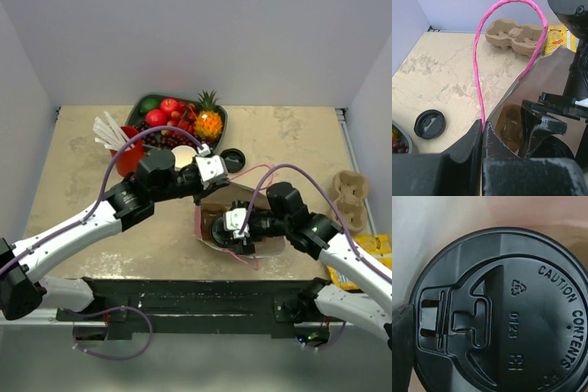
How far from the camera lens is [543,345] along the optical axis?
0.14 m

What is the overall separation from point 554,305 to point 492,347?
31 mm

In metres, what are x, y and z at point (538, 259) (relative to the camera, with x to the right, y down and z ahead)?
(0.021, -0.015, 0.148)

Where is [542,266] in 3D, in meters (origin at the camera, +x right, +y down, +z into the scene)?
(0.023, -0.012, 0.148)

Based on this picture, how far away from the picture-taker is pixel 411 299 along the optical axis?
0.15 m

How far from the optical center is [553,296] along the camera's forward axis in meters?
0.15

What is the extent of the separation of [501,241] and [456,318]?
1.48 inches

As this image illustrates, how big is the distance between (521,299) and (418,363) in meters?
0.05

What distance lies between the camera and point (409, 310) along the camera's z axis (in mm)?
137

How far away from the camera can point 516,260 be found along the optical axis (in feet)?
0.49

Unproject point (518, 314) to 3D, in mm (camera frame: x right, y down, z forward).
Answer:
(12, 9, 146)

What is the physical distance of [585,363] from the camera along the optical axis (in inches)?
5.56

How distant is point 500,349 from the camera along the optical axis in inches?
5.69

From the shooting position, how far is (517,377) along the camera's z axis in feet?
0.47

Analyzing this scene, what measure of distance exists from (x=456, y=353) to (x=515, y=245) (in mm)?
51

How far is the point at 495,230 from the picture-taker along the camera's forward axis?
0.15 meters

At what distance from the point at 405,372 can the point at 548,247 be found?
0.08 meters

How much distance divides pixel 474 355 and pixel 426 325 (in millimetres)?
23
